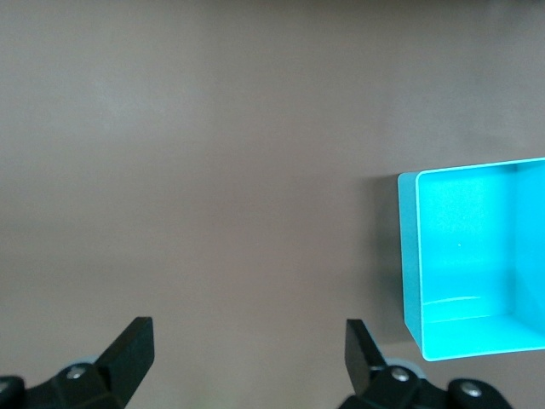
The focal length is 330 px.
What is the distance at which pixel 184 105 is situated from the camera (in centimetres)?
58.0

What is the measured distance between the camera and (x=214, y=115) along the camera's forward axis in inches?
22.96

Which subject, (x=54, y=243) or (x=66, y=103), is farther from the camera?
(x=54, y=243)

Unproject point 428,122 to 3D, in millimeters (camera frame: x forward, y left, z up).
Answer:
(589, -277, 150)

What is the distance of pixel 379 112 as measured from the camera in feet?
1.921

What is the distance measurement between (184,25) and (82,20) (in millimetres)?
174

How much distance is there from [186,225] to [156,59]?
29.7 centimetres

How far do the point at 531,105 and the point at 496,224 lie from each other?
22.3cm

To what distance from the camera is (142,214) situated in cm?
60.9

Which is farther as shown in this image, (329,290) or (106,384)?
(329,290)

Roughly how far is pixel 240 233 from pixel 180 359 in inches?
11.25

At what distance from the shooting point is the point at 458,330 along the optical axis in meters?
0.616

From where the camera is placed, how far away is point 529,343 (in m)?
0.558

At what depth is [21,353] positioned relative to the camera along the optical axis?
0.648 metres

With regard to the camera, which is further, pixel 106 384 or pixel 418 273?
pixel 418 273

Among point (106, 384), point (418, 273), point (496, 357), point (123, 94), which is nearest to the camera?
point (106, 384)

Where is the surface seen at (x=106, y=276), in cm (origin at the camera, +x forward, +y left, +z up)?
(62.6, 32.1, -13.5)

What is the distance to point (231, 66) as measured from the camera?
1.873 ft

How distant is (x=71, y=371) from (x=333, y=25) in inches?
23.93

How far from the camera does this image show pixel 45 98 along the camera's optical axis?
1.888 feet

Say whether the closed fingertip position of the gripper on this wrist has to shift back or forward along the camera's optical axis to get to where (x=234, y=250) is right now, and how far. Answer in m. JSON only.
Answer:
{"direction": "forward", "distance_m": 0.457}

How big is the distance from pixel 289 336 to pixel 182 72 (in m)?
0.530

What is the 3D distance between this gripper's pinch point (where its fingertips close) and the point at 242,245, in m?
0.459

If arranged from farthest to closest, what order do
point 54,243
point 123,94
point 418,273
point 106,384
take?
point 54,243
point 123,94
point 418,273
point 106,384

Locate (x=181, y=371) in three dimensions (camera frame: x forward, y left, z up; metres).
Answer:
(0.659, 0.187, -0.334)

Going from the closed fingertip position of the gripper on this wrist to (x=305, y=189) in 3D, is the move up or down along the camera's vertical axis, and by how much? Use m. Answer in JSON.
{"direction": "up", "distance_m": 0.090}

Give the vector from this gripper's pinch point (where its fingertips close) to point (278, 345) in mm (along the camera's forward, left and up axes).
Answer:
(488, -18, -217)
